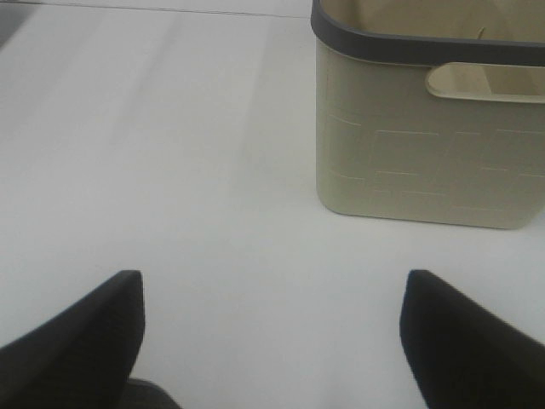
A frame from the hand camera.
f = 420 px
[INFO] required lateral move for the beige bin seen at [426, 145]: right
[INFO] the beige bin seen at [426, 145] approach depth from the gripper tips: 22 cm
